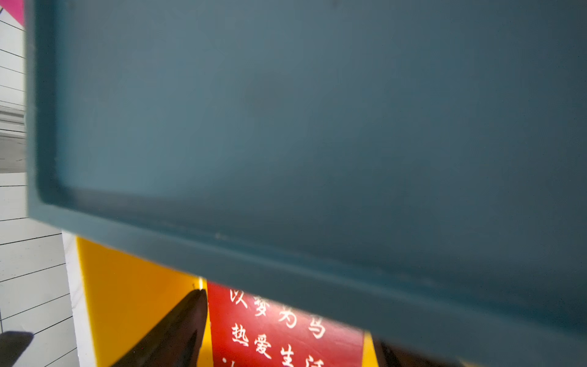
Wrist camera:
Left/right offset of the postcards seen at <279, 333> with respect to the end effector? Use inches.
0.2 in to the left
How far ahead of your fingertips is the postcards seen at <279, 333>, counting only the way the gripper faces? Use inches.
0.3 in
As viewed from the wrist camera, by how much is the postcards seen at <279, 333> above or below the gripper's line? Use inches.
1.6 in down
